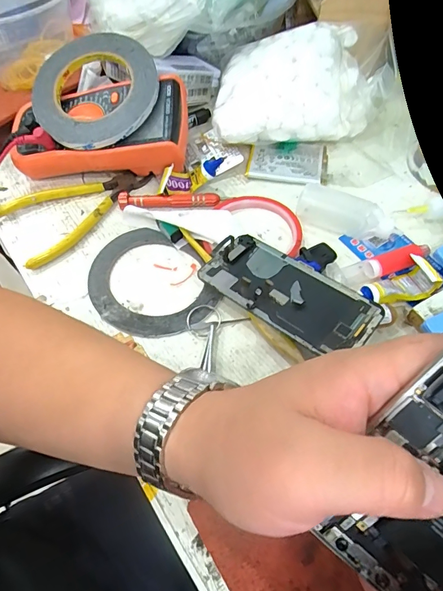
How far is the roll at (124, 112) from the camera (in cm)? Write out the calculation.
Edges: (31, 91), (158, 91)
Physical span ≈ 12.5 cm
Apparent span = 158 − 31 = 127 px
Focal length ≈ 400 px
Distance = focal length × physical span / apparent span = 400 × 12.5 / 127 = 39.4 cm
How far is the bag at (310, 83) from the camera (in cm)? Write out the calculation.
Edges: (219, 87), (386, 88)
Physical span ≈ 17.6 cm
Apparent span = √((386 − 219)² + (88 − 87)²) = 167 px
Distance = focal length × physical span / apparent span = 400 × 17.6 / 167 = 42.2 cm
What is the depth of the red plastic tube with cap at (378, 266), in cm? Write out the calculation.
Edges: (332, 279), (430, 251)
Physical span ≈ 8.7 cm
Apparent span = √((430 − 332)² + (279 − 251)²) = 102 px
Distance = focal length × physical span / apparent span = 400 × 8.7 / 102 = 34.1 cm
